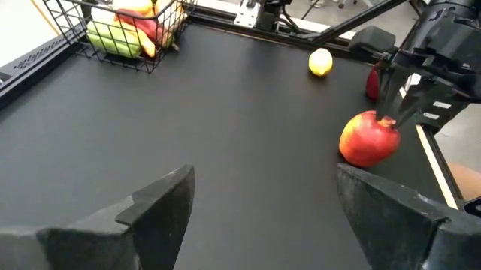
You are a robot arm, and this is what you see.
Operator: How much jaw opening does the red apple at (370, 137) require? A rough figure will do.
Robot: 9 cm.
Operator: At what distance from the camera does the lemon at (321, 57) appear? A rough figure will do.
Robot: 53 cm.
